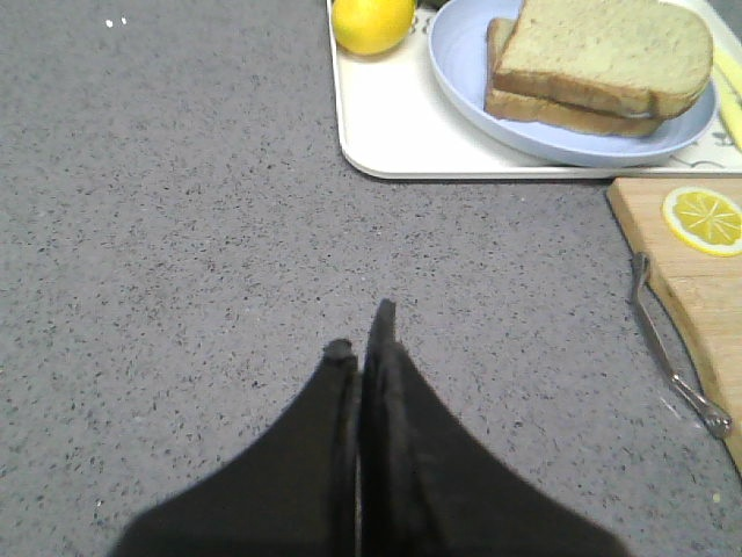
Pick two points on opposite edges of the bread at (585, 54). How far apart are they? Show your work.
Real span ~ 14.2 cm
Edge pixels: (506, 49), (710, 62)
Apparent span = sqrt((710 - 506)**2 + (62 - 49)**2) = 204 px
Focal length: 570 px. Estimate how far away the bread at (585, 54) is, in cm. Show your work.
Distance from the camera = focal length * real span / apparent span = 570 * 14.2 / 204 = 39.7 cm
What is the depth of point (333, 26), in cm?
46.3
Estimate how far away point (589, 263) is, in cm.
36.7
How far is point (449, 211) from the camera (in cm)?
38.2
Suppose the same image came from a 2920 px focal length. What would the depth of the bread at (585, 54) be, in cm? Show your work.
Distance from the camera = focal length * real span / apparent span = 2920 * 14.2 / 204 = 203.3 cm
